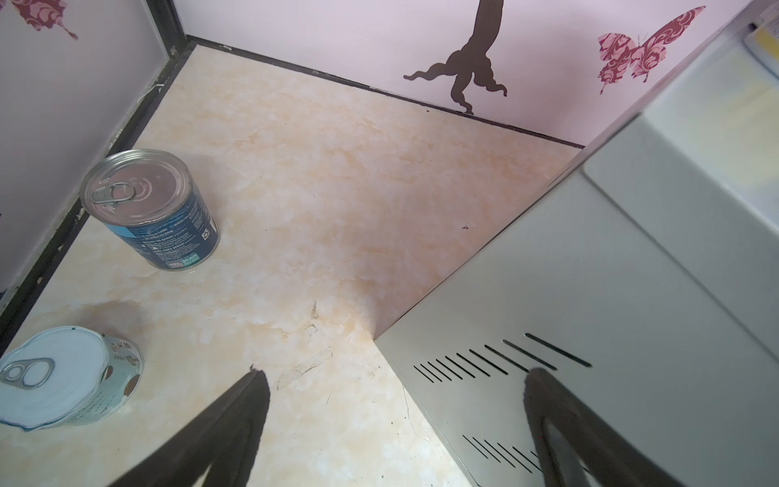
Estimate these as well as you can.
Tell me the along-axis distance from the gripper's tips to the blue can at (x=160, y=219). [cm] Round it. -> About 18 centimeters
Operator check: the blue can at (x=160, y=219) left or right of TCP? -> Left
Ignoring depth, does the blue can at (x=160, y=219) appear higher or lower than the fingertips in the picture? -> Higher
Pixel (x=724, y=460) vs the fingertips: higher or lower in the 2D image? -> Lower
